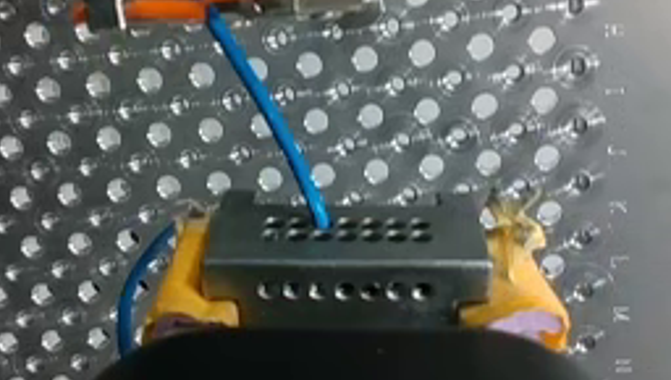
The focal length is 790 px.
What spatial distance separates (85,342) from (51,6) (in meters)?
0.144

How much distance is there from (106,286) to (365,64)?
5.83 inches

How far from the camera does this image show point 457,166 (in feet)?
1.008

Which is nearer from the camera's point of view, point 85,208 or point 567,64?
point 567,64

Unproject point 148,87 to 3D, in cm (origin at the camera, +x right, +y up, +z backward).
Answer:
(-7.6, 4.1, -32.3)

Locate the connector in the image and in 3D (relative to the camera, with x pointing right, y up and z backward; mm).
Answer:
(342, 260), at (1, -13, -140)

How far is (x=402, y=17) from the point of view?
0.299 m

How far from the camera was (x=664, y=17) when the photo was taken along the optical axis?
28.4 centimetres

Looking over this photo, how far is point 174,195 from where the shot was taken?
330mm

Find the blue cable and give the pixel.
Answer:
(242,74)

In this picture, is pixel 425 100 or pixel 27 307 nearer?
pixel 425 100

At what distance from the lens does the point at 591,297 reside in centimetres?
30.9

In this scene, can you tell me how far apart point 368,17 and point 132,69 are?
98 mm

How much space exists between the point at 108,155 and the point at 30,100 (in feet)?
0.128

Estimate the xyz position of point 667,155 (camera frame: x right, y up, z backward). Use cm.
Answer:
(12.4, 1.3, -29.3)

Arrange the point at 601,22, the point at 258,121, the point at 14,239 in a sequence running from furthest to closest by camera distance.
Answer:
the point at 14,239
the point at 258,121
the point at 601,22

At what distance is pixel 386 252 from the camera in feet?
0.464

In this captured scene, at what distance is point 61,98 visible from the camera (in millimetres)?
328

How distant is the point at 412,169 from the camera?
1.019 ft
